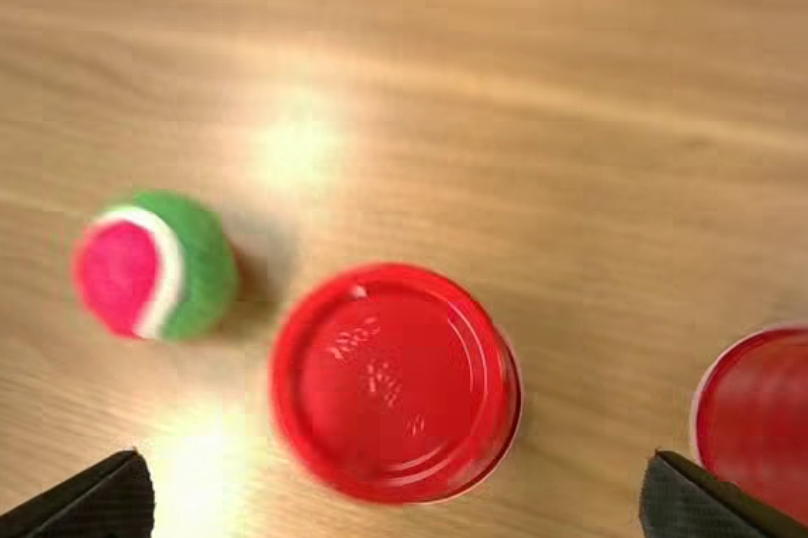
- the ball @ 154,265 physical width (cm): 6
